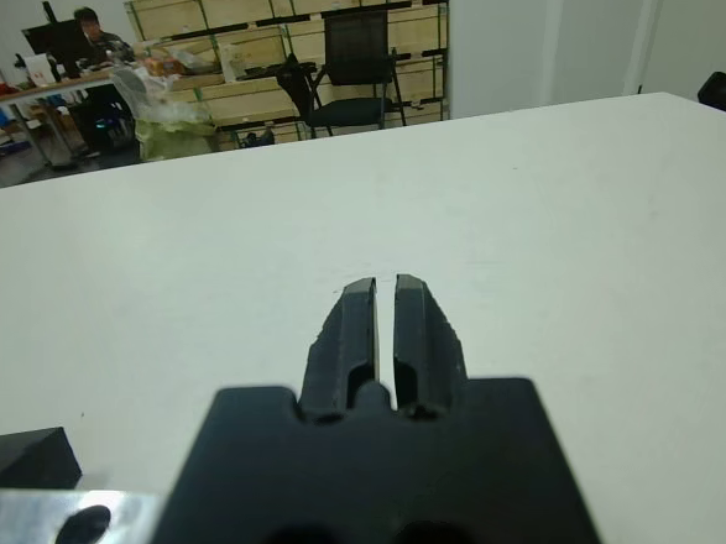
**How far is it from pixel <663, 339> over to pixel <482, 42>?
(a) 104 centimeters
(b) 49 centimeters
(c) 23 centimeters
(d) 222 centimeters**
d

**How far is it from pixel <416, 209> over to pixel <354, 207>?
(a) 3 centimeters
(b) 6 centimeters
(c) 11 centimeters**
b

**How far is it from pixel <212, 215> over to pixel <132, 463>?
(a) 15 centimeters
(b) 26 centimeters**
b

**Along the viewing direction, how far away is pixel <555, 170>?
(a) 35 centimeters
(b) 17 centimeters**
a

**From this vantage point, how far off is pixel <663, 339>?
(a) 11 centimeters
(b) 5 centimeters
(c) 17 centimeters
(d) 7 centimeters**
c

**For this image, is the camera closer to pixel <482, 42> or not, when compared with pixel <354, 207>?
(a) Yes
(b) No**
b

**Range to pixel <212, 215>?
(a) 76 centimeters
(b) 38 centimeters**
b

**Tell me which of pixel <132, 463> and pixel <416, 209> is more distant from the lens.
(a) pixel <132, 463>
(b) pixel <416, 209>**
b

